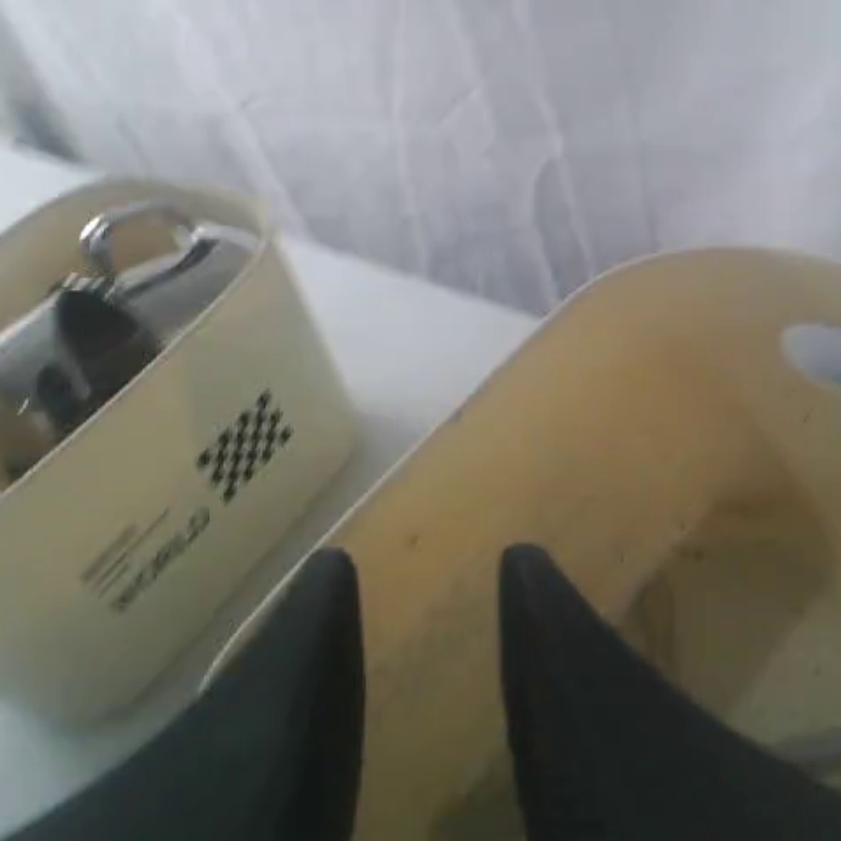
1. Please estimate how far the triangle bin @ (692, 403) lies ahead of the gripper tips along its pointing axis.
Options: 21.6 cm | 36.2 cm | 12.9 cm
21.6 cm
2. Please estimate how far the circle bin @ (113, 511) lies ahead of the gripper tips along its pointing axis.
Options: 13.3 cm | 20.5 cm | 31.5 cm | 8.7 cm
20.5 cm
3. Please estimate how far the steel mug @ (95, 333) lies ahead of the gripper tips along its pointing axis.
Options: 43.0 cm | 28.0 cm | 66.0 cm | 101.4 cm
28.0 cm
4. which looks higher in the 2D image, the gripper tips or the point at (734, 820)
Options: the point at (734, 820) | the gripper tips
the gripper tips
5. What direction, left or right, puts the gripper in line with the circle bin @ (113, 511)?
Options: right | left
left
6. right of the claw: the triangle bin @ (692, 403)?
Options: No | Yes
Yes
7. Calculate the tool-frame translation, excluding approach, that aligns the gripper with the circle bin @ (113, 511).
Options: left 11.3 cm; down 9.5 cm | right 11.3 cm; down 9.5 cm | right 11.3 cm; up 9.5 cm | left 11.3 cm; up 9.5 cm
left 11.3 cm; down 9.5 cm
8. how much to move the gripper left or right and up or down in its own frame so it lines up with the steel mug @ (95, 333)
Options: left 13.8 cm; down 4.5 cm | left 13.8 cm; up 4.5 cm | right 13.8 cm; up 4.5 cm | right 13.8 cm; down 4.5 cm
left 13.8 cm; down 4.5 cm
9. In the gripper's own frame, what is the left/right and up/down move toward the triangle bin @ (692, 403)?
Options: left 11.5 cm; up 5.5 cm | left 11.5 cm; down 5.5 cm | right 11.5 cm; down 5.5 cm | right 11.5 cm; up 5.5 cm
right 11.5 cm; down 5.5 cm
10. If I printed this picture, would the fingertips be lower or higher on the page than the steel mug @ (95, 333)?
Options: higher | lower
lower
